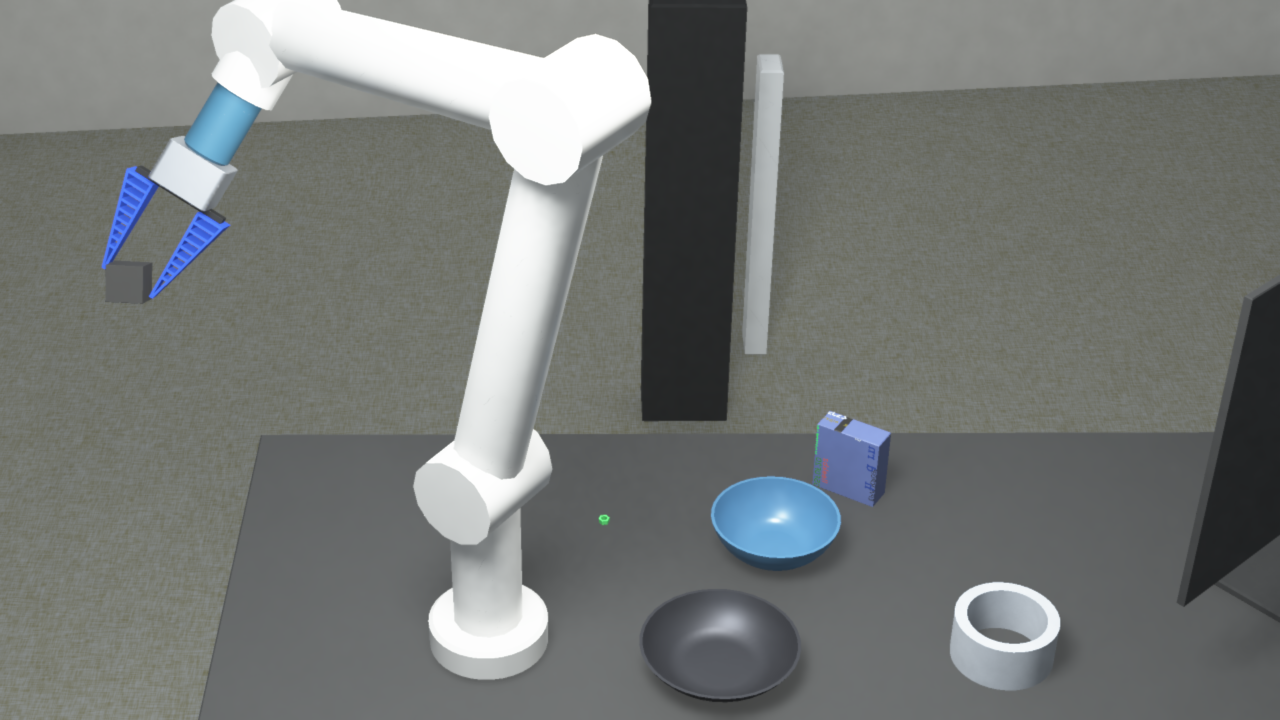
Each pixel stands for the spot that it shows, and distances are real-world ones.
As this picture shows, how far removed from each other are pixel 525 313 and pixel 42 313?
2409 millimetres

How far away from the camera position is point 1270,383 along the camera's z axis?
172.6cm

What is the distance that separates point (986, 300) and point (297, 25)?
2.293 m

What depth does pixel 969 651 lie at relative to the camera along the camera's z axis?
6.097ft

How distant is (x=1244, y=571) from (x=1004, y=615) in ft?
0.870

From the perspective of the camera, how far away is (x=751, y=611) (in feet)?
6.284

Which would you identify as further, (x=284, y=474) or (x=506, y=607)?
(x=284, y=474)

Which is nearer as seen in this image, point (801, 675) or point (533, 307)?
point (533, 307)

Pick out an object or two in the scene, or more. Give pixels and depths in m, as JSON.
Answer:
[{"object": "cube", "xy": [128, 282], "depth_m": 1.943}]

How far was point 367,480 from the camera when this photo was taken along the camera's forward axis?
6.923 feet

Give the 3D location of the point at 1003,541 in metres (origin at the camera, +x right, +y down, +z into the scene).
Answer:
(0.373, 0.186, 2.043)

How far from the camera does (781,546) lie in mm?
2024

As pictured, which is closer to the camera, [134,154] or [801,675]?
[801,675]

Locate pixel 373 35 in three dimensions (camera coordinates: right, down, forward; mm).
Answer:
(-230, -280, 1719)

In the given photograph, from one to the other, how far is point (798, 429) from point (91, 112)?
1.846 metres

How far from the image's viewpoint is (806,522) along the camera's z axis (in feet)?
6.701

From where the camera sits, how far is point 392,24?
5.671ft

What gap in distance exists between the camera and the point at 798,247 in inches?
158.92
